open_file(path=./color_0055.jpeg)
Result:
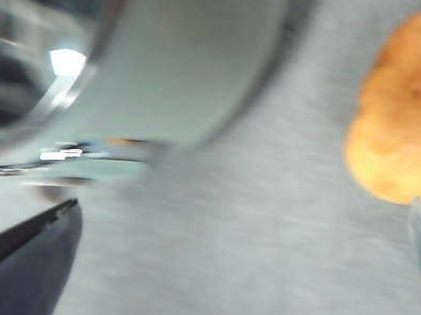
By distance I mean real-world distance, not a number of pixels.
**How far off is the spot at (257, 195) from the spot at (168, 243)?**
8.5 centimeters.

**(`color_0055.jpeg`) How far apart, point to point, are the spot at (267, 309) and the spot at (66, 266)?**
21.2 centimeters.

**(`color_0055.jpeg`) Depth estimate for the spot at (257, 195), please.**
31.3 centimeters.

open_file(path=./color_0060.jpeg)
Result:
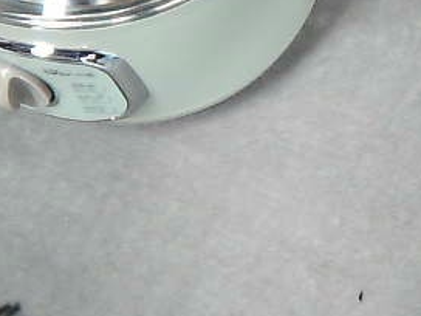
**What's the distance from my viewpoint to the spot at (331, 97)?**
45.5 centimeters.

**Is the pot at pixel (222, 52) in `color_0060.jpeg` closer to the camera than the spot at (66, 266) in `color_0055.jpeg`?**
No.

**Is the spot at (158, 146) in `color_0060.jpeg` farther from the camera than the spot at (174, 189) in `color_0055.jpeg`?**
Yes.

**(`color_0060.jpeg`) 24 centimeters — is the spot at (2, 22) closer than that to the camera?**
No.

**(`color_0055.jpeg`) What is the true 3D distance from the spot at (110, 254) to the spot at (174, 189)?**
8.4 centimeters.

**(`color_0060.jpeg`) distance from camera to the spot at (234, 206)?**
43.9 centimeters.

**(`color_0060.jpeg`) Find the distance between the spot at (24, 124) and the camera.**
47.7 centimeters.

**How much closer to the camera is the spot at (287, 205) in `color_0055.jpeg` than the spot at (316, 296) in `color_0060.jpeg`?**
11.4 centimeters.

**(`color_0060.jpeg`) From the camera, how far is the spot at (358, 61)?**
46.0 centimeters.

